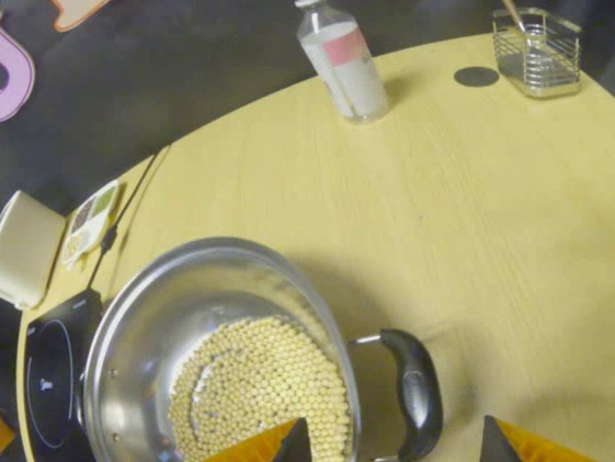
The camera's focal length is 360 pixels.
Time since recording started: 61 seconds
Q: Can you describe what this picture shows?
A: A light wooden table holds a large metal pot with round pale beans in it, along with a bottle, a wire basket, a divided dish and a black cooktop, with orange gripper fingers at the bottom edge.
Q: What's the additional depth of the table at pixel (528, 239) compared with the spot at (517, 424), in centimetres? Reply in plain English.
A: Something like 6.5 cm.
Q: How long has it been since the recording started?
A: It has been 61 seconds since the recording started.
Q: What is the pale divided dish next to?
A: It is next to a cream-coloured container at the left side of the table.
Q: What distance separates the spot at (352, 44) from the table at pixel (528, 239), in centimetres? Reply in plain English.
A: The distance is about 26.0 cm.
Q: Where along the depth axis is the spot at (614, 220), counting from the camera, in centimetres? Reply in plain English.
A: It's roughly 19.8 cm from the lens.
